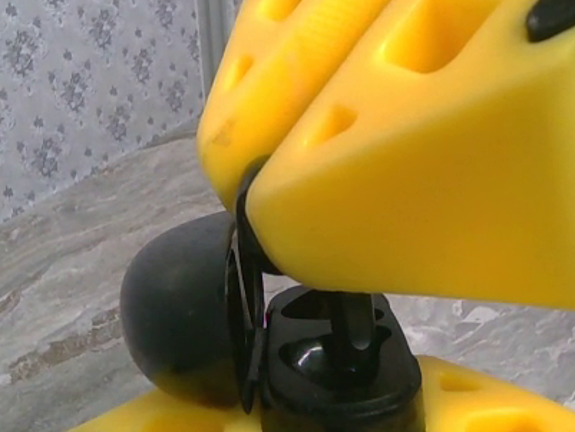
- the wall located at (13, 20) distance to camera (centimeters): 61
- depth at the black charging case located at (341, 393) (centimeters): 6
- the spot at (164, 217) depth estimate (centimeters): 65
- distance from camera to the spot at (341, 411) (centimeters): 6
- the spot at (288, 246) distance to camera (centimeters): 6
- sensor-to-spot at (231, 165) distance (centimeters): 8
- camera depth of the spot at (492, 208) (centimeters): 5
- viewer distance to the spot at (175, 208) (centimeters): 67
